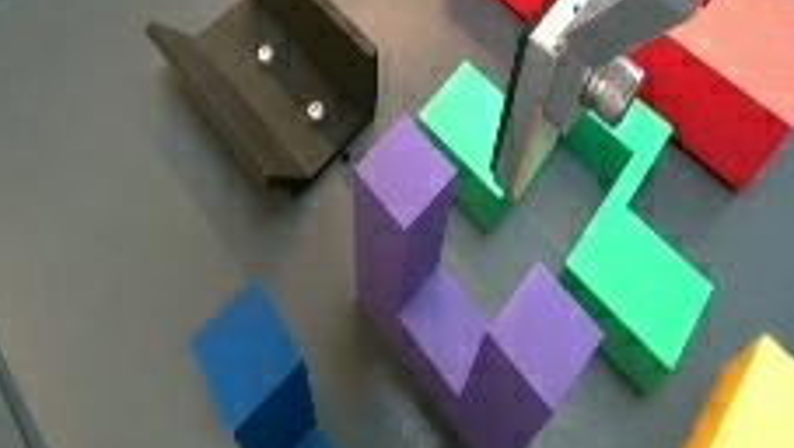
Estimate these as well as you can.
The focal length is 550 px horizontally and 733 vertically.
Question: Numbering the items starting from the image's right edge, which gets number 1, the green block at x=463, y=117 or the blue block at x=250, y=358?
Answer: the green block

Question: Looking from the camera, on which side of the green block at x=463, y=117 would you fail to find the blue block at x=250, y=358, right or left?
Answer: right

